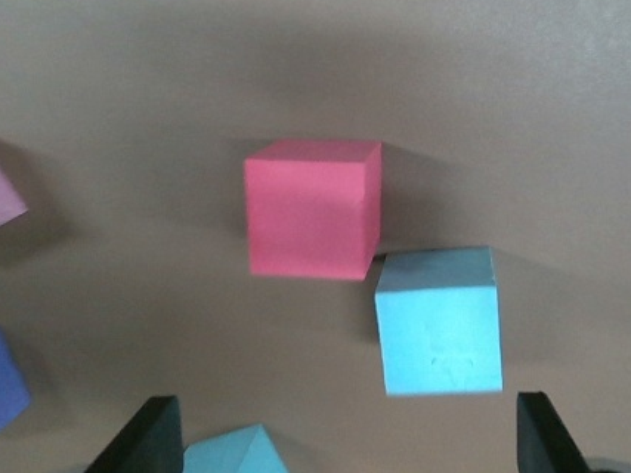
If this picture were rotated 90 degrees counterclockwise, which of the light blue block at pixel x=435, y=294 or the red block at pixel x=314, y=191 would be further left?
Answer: the red block
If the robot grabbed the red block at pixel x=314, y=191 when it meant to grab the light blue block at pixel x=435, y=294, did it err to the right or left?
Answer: left
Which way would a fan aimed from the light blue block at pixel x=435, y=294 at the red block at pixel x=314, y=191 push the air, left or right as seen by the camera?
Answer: left
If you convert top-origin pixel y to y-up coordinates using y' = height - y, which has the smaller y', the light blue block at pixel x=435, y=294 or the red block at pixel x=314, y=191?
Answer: the light blue block
